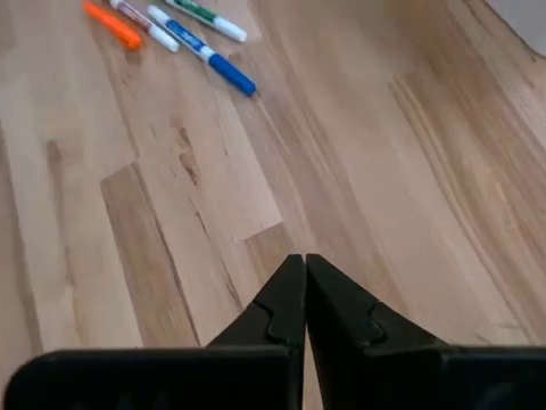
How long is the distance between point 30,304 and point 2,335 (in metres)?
0.036

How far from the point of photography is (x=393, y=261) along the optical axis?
22.9 centimetres

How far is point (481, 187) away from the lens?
0.224 metres

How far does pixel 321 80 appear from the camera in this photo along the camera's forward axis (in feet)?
0.880

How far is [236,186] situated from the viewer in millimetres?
270

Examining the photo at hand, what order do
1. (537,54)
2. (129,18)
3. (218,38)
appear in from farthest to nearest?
(129,18) → (218,38) → (537,54)

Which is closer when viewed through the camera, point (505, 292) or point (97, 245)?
point (505, 292)

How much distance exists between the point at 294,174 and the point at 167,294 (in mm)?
126

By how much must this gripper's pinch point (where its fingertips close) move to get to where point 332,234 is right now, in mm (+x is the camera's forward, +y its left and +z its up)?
(134, -29, 0)

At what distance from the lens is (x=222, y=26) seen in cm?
29.4

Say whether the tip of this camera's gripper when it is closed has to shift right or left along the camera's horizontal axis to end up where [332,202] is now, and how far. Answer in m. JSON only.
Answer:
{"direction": "right", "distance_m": 0.030}

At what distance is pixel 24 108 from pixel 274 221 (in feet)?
0.912

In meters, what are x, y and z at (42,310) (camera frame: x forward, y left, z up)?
(0.296, 0.188, -0.086)

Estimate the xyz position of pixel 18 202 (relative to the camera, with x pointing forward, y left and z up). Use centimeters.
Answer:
(32.7, 22.9, 0.3)

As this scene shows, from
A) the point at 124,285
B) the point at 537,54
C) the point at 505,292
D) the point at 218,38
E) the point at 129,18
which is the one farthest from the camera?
the point at 129,18

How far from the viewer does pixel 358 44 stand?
0.266 meters

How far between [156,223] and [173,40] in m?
0.154

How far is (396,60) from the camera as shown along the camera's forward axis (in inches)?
10.05

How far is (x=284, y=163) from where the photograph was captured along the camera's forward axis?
263mm

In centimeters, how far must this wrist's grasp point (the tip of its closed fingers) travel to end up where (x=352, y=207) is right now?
14.1

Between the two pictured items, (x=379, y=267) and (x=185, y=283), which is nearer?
(x=379, y=267)

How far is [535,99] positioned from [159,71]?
0.276 m

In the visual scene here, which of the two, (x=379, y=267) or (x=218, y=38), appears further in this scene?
(x=218, y=38)

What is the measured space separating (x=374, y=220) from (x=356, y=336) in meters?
0.184

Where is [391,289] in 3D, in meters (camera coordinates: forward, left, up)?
(0.226, -0.073, -0.052)

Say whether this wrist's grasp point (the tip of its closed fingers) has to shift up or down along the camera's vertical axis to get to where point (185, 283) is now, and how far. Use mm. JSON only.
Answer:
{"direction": "down", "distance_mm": 38}

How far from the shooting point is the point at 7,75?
36.7 centimetres
